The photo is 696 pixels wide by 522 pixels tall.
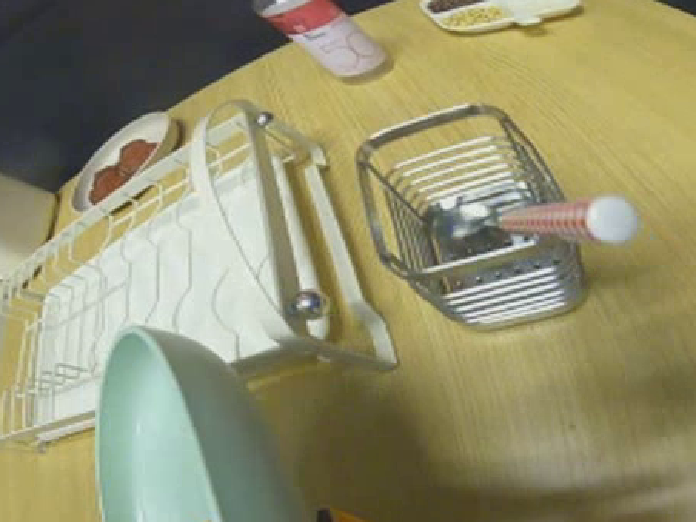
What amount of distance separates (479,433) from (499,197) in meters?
0.158

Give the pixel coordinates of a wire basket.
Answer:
(471, 219)

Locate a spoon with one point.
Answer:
[533,220]

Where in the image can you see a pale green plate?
(194, 465)

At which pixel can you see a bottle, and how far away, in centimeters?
(314, 22), 39.8 centimeters

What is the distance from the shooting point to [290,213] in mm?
383

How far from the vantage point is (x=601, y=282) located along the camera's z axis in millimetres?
261

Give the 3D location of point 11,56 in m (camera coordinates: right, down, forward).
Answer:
(-0.463, -0.377, 0.566)

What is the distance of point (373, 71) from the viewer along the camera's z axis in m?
0.433

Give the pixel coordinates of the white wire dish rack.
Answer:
(179, 265)

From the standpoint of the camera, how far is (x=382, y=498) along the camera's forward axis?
0.253 metres

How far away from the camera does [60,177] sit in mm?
781

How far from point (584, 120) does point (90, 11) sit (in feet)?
2.028

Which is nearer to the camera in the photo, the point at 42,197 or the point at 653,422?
the point at 653,422

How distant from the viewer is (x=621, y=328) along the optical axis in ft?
0.793

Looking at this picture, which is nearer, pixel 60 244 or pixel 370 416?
pixel 370 416

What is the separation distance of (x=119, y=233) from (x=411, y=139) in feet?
1.134

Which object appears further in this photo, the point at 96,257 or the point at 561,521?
the point at 96,257

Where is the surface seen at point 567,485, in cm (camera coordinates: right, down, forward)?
(11.6, 12.1, 21.3)

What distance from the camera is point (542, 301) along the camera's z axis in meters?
0.244

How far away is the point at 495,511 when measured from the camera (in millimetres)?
222

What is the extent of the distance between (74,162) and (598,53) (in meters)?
0.784
